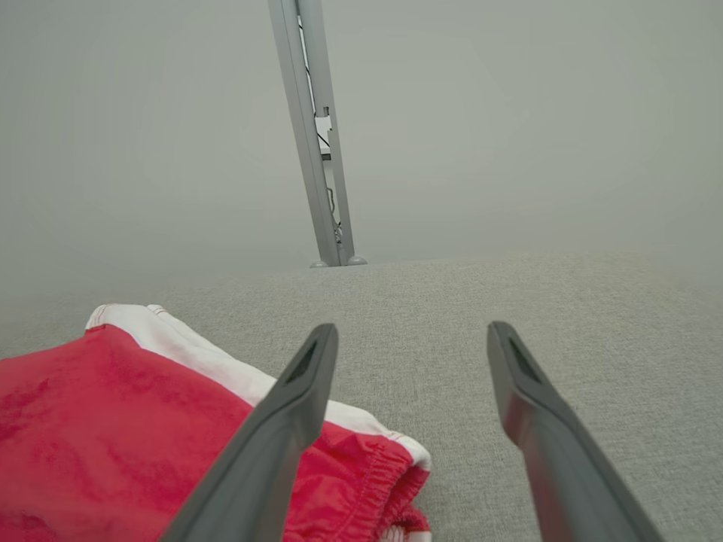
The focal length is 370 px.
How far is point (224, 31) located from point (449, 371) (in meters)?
0.593

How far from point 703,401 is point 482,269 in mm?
221

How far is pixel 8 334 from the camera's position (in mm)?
356

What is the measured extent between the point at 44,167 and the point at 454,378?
781 mm

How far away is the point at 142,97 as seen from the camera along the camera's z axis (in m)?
0.628

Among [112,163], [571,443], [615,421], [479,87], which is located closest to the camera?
[571,443]

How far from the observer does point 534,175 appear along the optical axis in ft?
2.109

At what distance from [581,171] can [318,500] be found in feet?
2.259

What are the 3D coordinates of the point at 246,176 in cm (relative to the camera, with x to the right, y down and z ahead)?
(-19.4, -15.9, 67.5)

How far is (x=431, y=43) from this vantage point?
1.877 ft

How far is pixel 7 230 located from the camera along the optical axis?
741 mm

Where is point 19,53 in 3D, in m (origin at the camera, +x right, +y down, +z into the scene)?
(-0.505, -0.322, 0.607)

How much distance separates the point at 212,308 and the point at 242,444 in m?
0.306

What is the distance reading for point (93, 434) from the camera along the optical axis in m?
0.210

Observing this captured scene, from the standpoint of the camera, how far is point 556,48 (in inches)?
21.83

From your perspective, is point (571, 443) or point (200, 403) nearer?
point (571, 443)

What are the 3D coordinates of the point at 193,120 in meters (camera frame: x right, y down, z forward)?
(-0.264, -0.237, 0.639)

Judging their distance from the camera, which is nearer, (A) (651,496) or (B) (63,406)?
(A) (651,496)

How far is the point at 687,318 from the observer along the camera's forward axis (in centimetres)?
27.0

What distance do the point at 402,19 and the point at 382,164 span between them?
0.683ft

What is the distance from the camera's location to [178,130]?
2.125 ft

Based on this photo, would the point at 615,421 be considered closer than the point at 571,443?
No

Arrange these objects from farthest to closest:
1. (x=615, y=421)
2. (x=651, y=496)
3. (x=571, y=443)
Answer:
1. (x=615, y=421)
2. (x=651, y=496)
3. (x=571, y=443)
